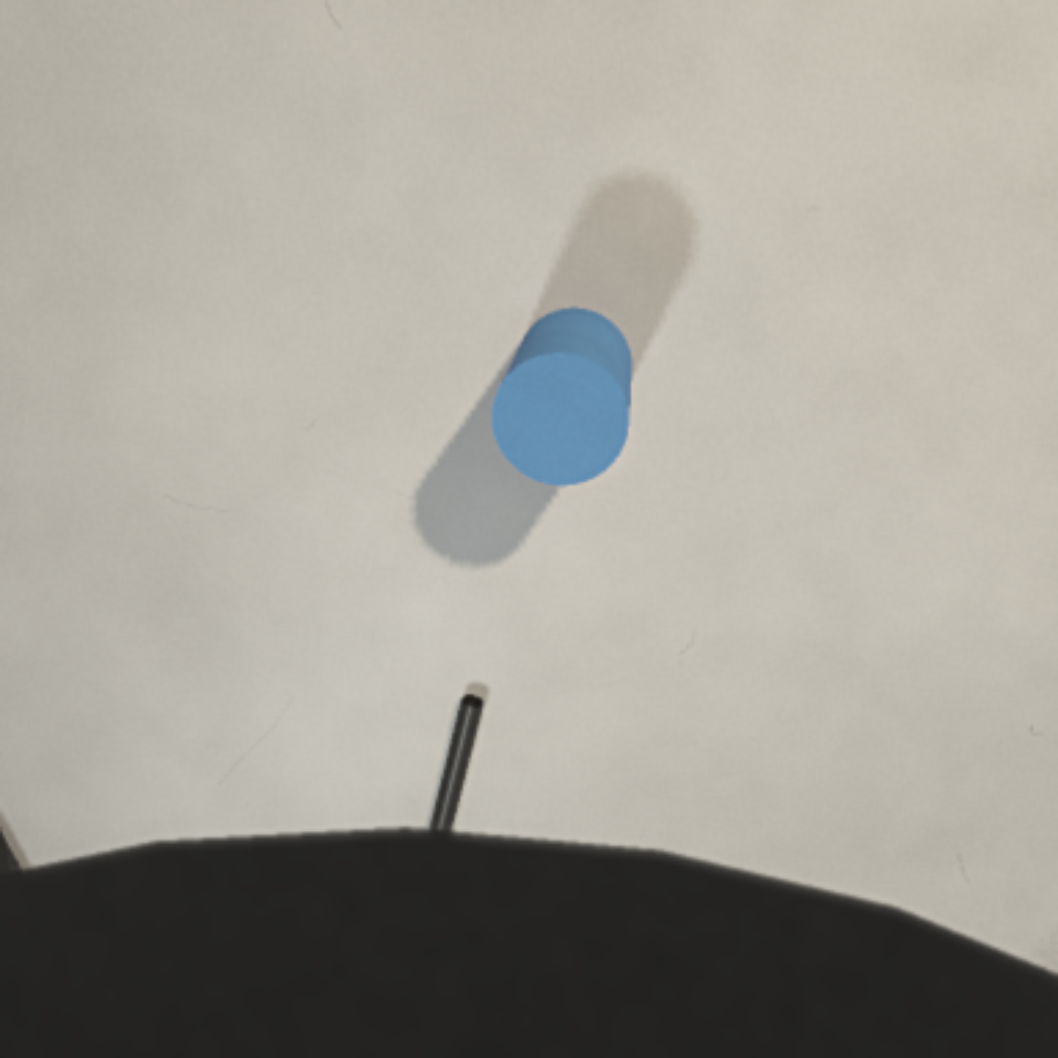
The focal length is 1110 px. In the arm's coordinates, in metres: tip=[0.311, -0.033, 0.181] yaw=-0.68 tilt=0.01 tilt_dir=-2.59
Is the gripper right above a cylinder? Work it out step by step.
Cylinder: pixel (566, 398)
Where the gripper would land: (602, 461)
Error right in the picture ≈ -0.007 m
Error up in the picture ≈ 0.011 m
Picture right, in the arm's axes = (cos(yaw), sin(yaw)) = (cos(-0.68), sin(-0.68)) = (0.778, -0.629)
Picture up, in the arm's axes = (-sin(yaw), cos(yaw)) = (0.629, 0.778)
Move = error right · picture right + error up · picture up = -0.007 · (0.778, -0.629) + 0.011 · (0.629, 0.778) = (0.001, 0.013) m
Target = tip + move = (0.311, -0.033) + (0.001, 0.013) = (0.312, -0.020) m
Distance to move = √(0.001² + 0.013²) = 0.013 m
Lined up (within 0.02 m)? 0.013 < 0.02, so yes
